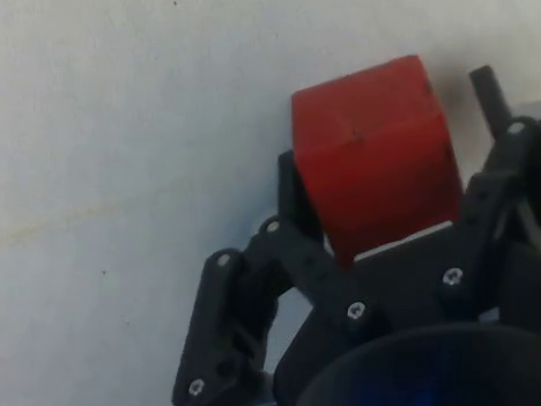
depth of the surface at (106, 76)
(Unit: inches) Roughly 10.3 in
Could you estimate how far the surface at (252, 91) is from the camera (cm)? Roughly 26.3 cm
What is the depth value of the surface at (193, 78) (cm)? Roughly 26.0 cm
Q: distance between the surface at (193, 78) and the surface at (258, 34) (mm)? Roughly 29 mm
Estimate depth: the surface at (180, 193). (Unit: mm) Roughly 287 mm
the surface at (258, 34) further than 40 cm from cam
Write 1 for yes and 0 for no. 0
